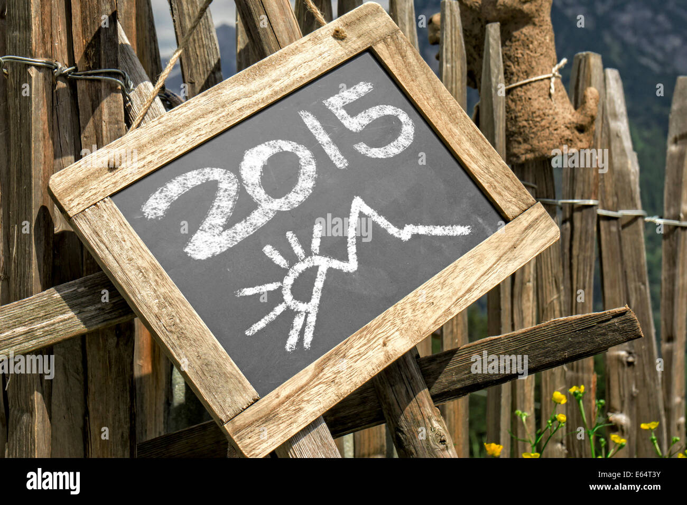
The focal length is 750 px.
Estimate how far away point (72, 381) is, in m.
0.764
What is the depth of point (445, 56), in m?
1.095
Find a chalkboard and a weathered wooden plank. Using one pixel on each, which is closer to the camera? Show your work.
Chalkboard: pixel (309, 219), depth ≈ 69.3 cm
Weathered wooden plank: pixel (443, 376), depth ≈ 77.8 cm
Comparison: 69.3 < 77.8
Closer to the camera: chalkboard
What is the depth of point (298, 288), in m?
0.680
